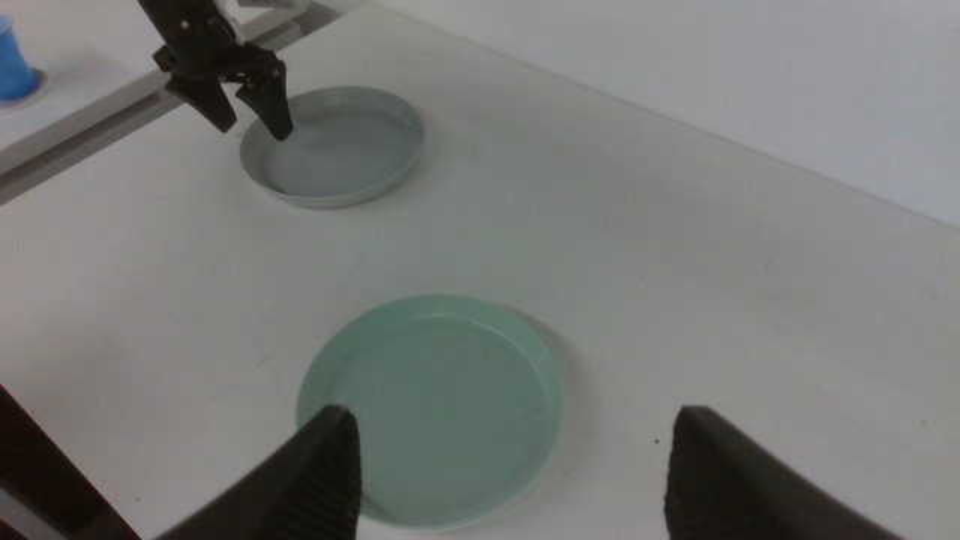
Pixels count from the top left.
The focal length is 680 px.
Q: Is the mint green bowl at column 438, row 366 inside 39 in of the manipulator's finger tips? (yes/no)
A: yes
